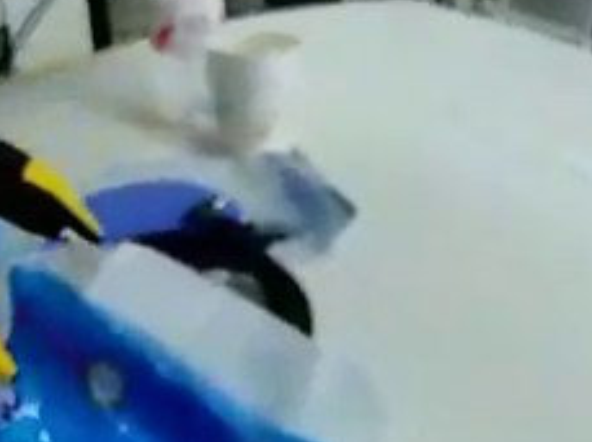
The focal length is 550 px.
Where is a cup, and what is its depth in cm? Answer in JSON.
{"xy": [249, 73], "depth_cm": 33.4}
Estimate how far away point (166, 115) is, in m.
0.459
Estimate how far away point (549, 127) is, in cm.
45.1
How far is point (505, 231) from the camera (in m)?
0.311
